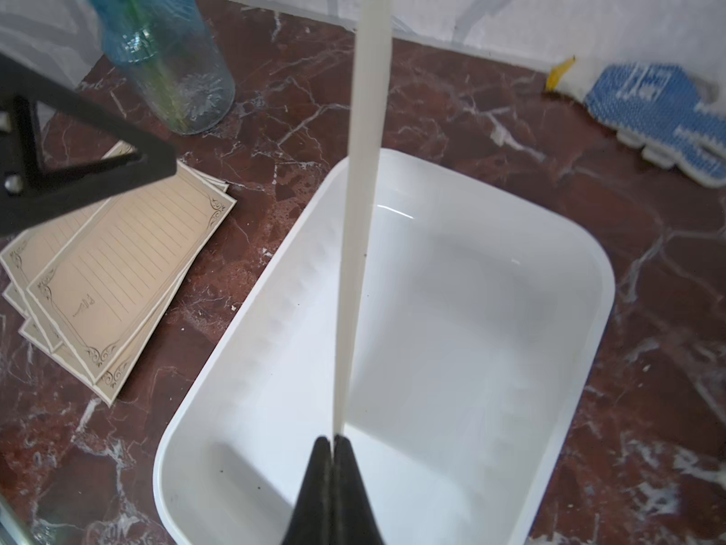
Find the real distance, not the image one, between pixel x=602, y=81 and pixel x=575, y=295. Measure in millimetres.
269 millimetres
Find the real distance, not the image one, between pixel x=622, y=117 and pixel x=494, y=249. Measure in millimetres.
213 millimetres
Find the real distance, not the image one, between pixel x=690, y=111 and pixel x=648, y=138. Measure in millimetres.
43 millimetres
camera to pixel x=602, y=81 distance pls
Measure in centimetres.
38.0 centimetres
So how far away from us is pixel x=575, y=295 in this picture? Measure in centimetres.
26.1 centimetres
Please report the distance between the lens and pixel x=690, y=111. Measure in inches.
13.8 inches
